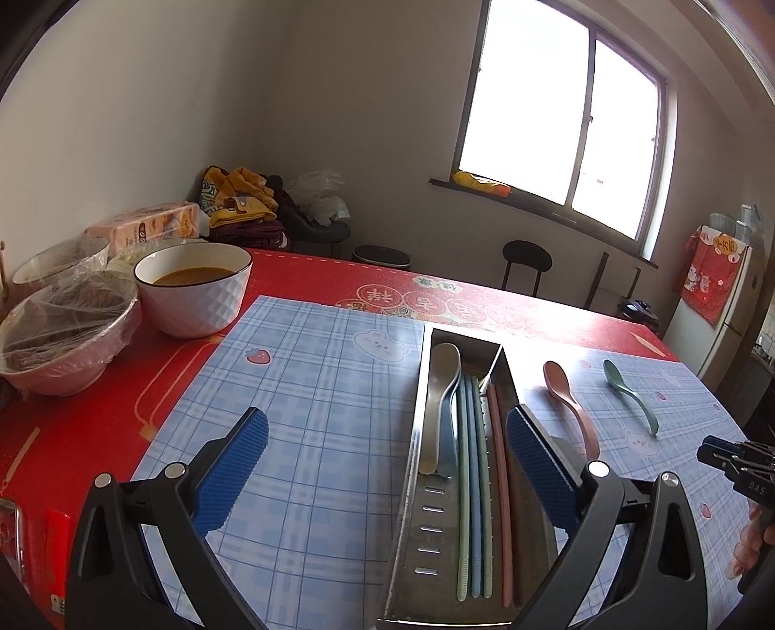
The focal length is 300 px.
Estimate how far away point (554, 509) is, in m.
0.06
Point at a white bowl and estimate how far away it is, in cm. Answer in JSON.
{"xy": [189, 311], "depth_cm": 25.0}
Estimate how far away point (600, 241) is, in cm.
125.6
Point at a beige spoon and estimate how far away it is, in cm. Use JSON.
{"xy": [445, 355], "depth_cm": 29.4}
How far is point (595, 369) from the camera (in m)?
0.38
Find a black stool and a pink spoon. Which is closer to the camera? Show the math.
Black stool: pixel (372, 254), depth ≈ 115.3 cm
Pink spoon: pixel (555, 377), depth ≈ 31.6 cm
Depths: 31.6 < 115.3
Closer to the camera: pink spoon
